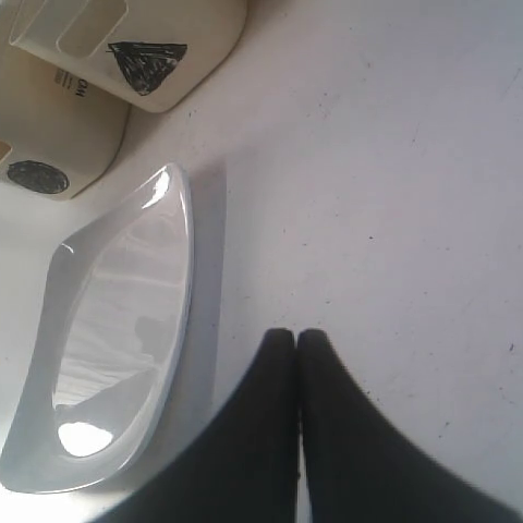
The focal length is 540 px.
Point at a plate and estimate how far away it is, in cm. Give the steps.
Position in the image: (111, 329)
Opposite edges: (68, 490), (147, 181)
Span in the image = sqrt((147 - 68)**2 + (490 - 181)**2) = 319 px
Actual span ~ 24.8 cm
Distance from the camera = focal length * actual span / span in the image = 540 * 24.8 / 319 = 42.0 cm
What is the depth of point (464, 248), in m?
0.236
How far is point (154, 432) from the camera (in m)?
0.324
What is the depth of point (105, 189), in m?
0.565
